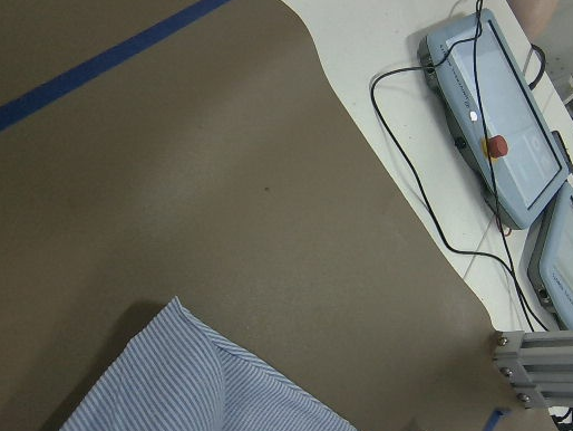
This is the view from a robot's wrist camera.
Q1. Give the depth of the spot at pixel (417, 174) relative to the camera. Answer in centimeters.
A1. 65.4cm.

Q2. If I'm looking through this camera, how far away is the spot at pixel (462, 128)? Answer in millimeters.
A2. 700mm.

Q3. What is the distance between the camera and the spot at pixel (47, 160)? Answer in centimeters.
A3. 25.9cm.

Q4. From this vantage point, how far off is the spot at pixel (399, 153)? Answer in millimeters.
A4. 640mm.

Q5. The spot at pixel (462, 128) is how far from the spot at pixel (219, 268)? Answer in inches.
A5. 19.6in.

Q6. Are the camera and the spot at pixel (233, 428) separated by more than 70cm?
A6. No.

